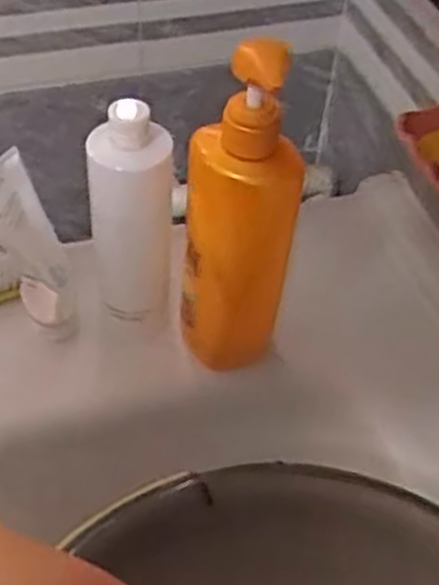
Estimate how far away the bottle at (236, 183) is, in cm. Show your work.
Edge pixels: (252, 38), (238, 368)
Physical size ~ 22.8 cm
Size in the image = sqrt((252 - 238)**2 + (368 - 38)**2) = 330 px
Focal length ~ 800 px
Distance from the camera = focal length * physical size / size in the image = 800 * 22.8 / 330 = 55.3 cm
